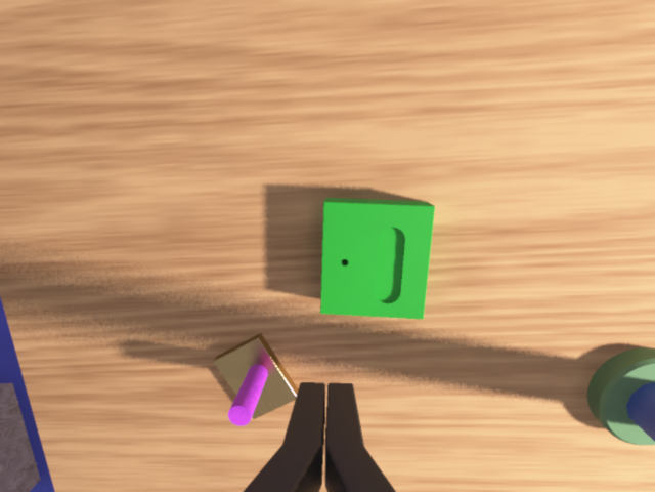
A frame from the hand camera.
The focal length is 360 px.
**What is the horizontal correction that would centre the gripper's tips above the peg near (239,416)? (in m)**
0.15 m.

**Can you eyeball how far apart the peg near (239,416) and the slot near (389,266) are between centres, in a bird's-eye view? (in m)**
0.17 m.

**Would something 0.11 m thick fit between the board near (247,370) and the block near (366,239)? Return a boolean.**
False

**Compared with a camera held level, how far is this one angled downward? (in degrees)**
76 degrees.

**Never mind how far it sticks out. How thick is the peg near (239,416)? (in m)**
0.02 m.

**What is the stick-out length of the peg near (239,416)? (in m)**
0.06 m.

